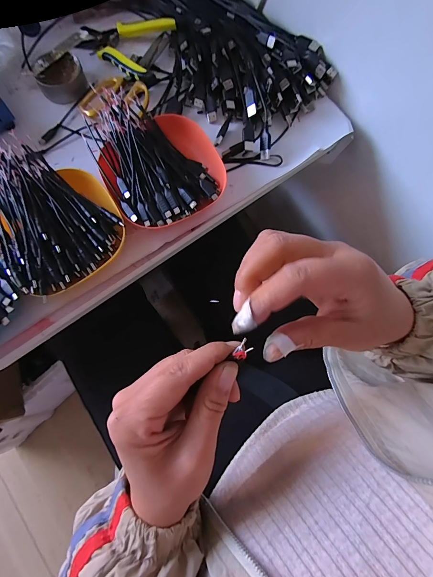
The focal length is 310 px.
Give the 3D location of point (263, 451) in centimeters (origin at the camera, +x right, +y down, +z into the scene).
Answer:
(4.4, 15.3, 29.4)

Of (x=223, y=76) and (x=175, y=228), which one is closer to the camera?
(x=175, y=228)

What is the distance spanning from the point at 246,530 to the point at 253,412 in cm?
13.5

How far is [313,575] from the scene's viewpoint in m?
0.181

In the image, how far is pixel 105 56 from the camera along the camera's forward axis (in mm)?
440

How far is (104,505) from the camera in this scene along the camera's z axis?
9.27 inches

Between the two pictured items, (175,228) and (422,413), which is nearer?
(422,413)

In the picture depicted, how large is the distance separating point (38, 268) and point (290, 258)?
10.64 inches

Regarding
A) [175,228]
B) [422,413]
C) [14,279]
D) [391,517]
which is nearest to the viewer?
[391,517]

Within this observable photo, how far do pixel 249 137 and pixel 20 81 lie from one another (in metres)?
0.334

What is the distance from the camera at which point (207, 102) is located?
16.75 inches

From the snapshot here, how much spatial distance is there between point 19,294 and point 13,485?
701 millimetres

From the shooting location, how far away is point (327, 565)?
0.181 meters

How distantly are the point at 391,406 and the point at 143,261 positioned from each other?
28.7 centimetres

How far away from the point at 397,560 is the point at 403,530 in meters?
0.015

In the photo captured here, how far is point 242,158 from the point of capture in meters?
0.418

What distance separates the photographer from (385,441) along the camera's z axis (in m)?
0.214

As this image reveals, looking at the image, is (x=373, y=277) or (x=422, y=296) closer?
(x=373, y=277)

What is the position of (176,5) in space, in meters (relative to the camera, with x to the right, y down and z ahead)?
(-0.060, -0.418, 0.461)

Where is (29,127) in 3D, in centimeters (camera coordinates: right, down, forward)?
(-25.5, -22.0, 42.5)

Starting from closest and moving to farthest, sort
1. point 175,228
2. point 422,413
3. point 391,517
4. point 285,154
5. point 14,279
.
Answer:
1. point 391,517
2. point 422,413
3. point 14,279
4. point 175,228
5. point 285,154

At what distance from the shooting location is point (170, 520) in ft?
0.672

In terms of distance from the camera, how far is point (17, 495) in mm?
743
